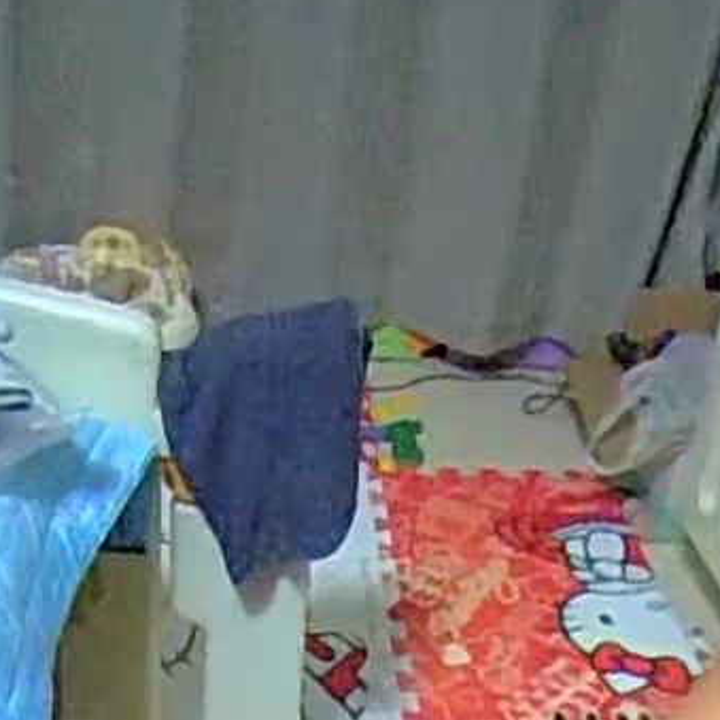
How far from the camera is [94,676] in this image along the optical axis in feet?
3.645

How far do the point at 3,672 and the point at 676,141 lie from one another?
161.5 centimetres

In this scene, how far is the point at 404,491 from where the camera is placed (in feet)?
5.961

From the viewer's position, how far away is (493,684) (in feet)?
4.851

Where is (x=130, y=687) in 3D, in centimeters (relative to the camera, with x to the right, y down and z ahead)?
(-20.4, 29.2, 113.1)

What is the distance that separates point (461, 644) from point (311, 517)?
1.786ft

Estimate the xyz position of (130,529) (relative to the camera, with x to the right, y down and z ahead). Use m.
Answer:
(-0.185, 0.137, 1.030)

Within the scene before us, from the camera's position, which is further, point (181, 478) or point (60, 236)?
point (60, 236)

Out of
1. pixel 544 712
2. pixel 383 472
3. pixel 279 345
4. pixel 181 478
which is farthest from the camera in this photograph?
pixel 383 472

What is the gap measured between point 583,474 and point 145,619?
943 millimetres

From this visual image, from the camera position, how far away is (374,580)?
1.614 metres

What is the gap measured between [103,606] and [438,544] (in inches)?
27.49

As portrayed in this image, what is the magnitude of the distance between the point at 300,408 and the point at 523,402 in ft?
3.879

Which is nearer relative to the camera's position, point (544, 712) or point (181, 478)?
point (181, 478)

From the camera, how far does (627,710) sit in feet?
4.779

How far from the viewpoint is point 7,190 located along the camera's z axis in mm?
1811

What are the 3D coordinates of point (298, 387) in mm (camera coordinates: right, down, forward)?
(-47, 21, 974)

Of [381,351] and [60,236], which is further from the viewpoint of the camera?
[381,351]

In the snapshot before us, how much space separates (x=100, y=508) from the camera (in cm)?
92.1

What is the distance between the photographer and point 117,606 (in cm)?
108.3

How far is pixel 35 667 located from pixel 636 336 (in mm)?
1342

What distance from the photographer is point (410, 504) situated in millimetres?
1782

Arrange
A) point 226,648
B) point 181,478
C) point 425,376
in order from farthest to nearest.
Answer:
1. point 425,376
2. point 226,648
3. point 181,478
